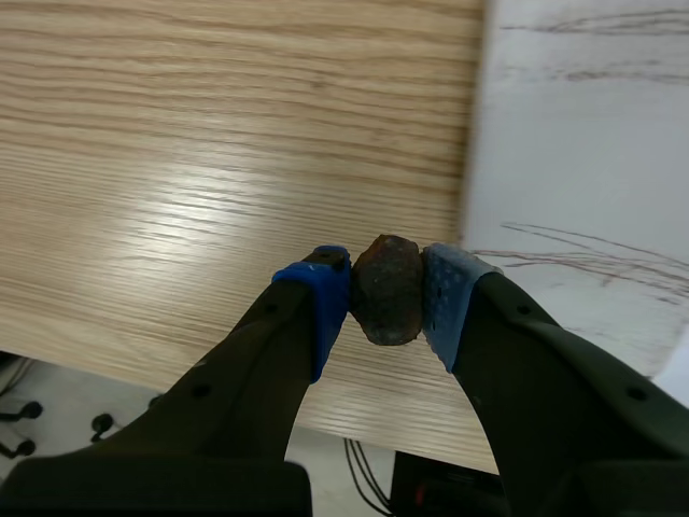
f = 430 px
Prompt: The spot at pixel (213, 147) vs the spot at (581, 162): is the first one farther from the camera?
Response: yes

Prompt: The spot at pixel (654, 437) or the dark brown mineral at (388, 307), farther from camera?
Response: the dark brown mineral at (388, 307)

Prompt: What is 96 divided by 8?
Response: 12

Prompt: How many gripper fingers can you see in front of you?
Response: Two fingers

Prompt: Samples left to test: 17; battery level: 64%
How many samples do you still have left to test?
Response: There are 17 samples left to test.

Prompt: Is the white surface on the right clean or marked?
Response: It is marked with dark, brownish streaks.

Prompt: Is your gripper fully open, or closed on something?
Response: It is closed on something held between its fingertips.

Prompt: How far back from the lens is the spot at pixel (128, 309)?
Response: around 19.0 centimetres

Prompt: Now find how far the spot at pixel (25, 259) is from the spot at pixel (448, 111).
Response: around 19.6 centimetres

